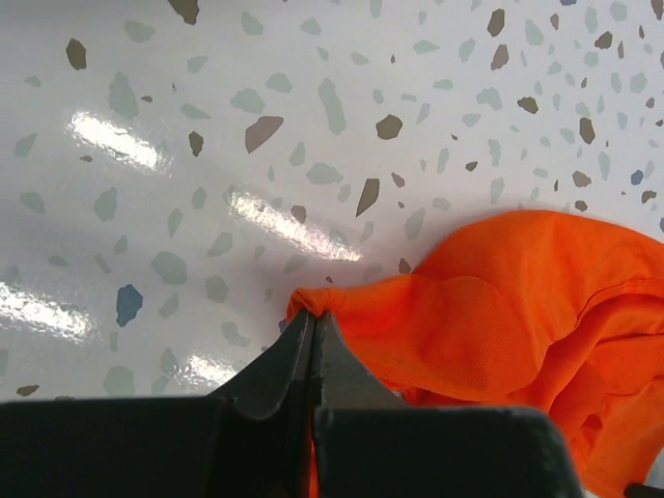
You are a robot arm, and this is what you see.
Which of the point at (x=224, y=293) or the point at (x=500, y=38) is the shorter distance from the camera?
point at (x=224, y=293)

From this vantage point, how far off is the point at (x=232, y=266)? I need it in inches.
8.9

For this image, determine the depth of the point at (x=190, y=85). I need it in inches.
8.3

Less than 5 inches between the lens and the point at (x=362, y=255)?
no

Give me the range from the camera to the point at (x=53, y=157). I need it in inches.
7.5

